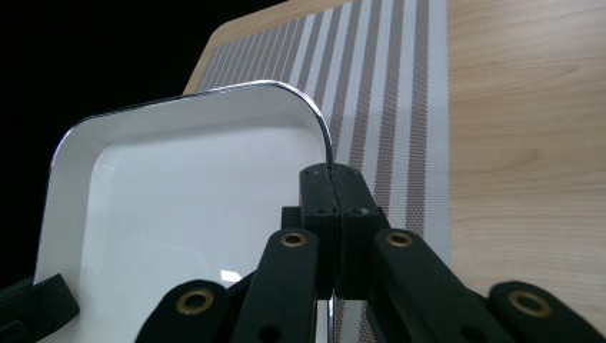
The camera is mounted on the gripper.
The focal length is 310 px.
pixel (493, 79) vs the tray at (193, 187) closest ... the tray at (193, 187)
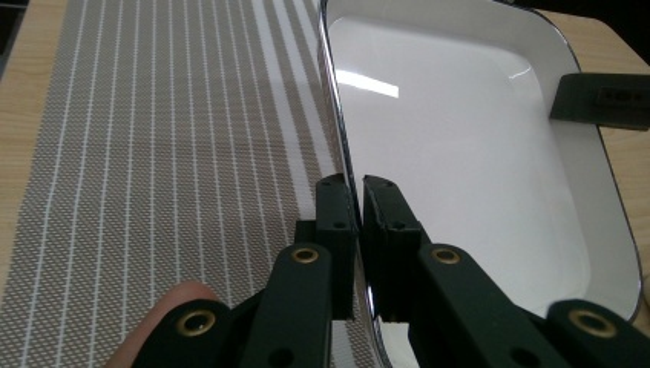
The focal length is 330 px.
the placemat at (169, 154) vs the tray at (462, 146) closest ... the tray
